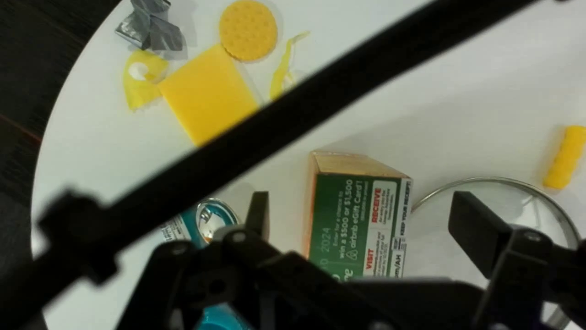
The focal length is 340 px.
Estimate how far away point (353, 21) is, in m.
0.273
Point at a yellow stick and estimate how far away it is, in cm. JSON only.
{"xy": [566, 158], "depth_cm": 27.5}
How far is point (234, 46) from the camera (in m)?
0.276
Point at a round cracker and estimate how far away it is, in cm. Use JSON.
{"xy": [248, 30], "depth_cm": 27.4}
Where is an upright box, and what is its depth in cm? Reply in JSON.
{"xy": [349, 220], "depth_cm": 17.2}
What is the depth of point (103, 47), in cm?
28.4
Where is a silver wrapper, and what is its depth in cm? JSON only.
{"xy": [153, 30], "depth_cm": 26.6}
